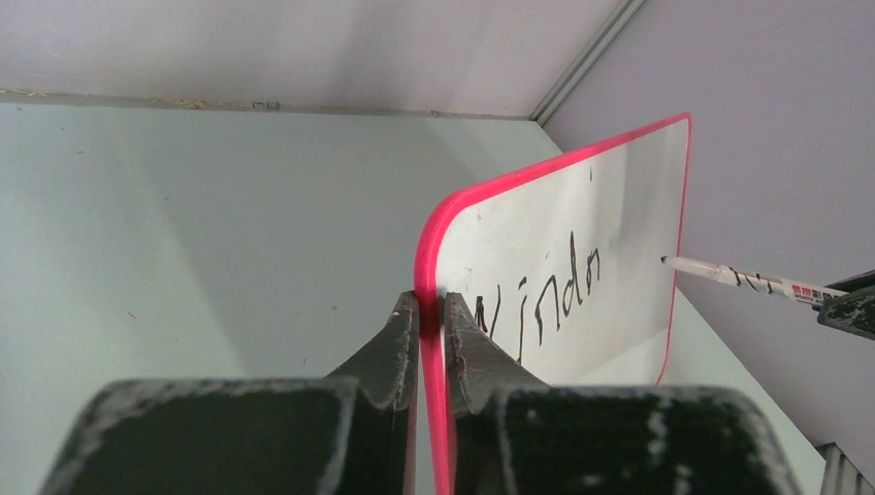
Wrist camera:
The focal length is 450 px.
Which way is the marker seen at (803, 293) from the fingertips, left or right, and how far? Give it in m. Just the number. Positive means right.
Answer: 0.192
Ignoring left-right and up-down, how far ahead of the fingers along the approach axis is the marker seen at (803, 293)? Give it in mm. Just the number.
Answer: 48
